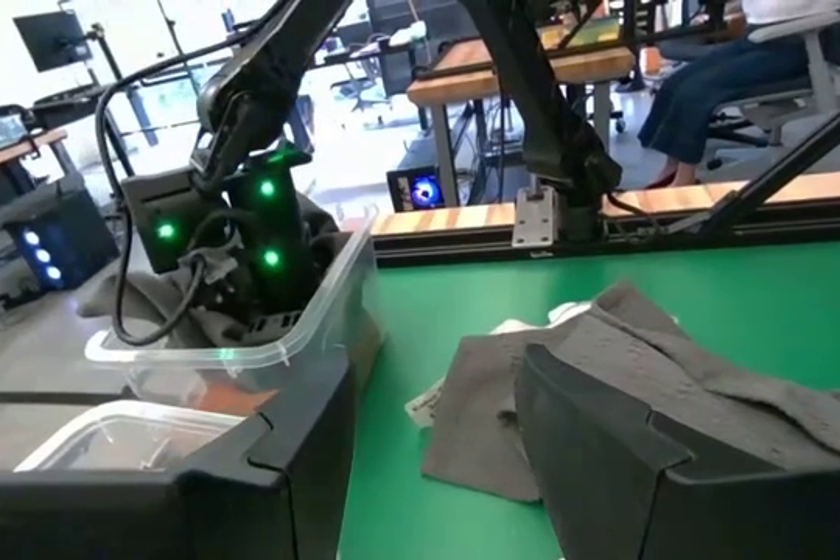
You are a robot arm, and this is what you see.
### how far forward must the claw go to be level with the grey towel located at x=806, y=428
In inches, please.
Around 5.8in.

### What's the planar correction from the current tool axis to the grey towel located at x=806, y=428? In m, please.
Right 0.232m, down 0.122m.

